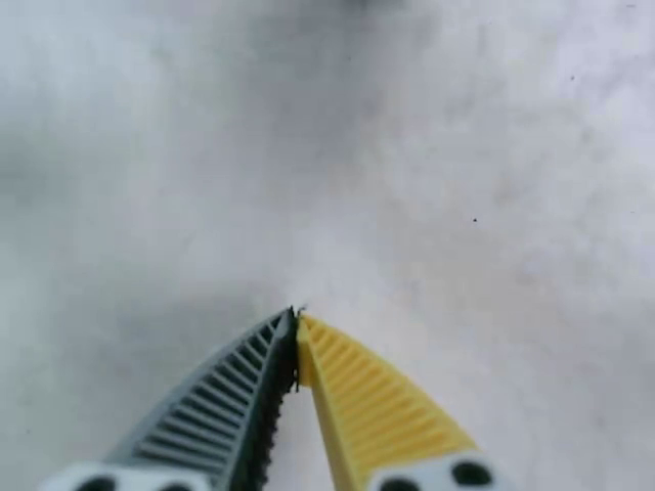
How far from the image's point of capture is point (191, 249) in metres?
0.176

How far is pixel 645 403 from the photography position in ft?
0.498

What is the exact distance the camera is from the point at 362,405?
0.098 metres

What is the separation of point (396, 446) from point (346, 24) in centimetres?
16.4

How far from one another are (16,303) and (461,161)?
0.579 ft

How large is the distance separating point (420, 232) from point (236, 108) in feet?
0.290

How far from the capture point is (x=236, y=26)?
19.4 centimetres

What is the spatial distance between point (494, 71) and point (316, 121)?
72 mm

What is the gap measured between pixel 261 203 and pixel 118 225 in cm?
5.7

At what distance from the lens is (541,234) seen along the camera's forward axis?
16.6 centimetres

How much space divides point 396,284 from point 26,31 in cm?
19.0

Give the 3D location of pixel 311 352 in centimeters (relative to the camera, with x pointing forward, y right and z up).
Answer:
(11.7, -0.4, -2.7)

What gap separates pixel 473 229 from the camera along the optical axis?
169 millimetres

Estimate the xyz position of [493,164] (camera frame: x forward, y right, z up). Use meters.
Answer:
(0.173, 0.062, 0.031)

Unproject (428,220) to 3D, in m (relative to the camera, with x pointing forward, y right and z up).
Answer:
(0.171, 0.037, 0.010)

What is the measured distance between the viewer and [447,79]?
0.182 metres

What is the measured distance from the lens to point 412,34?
0.187 meters

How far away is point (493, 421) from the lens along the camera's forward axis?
154mm
